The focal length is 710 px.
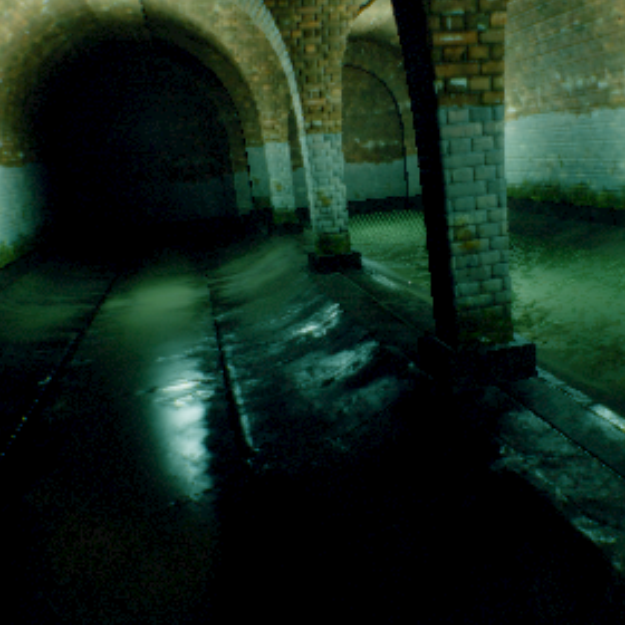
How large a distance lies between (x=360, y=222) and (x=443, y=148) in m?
15.4

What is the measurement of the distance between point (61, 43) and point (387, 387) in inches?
463

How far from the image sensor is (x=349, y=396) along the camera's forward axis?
17.8 feet

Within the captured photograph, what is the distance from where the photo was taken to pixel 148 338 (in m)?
9.21

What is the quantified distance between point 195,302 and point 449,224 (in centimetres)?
714

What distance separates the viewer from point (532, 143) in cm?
1340

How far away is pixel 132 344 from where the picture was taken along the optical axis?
897cm

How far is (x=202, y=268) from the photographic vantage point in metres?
14.4

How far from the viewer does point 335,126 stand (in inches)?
360

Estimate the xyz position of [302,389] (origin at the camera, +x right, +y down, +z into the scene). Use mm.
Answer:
(-48, 618, 5983)

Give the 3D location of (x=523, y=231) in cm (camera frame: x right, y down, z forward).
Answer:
(400, -155, 1297)

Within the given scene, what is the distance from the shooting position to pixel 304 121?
906 cm

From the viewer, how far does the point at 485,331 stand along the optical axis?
468 centimetres

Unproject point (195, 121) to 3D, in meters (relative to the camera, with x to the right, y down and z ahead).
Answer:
(-2.92, -4.97, 18.61)

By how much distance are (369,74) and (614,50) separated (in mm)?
9745

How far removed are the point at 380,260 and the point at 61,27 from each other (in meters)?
7.07

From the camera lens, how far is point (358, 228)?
717 inches
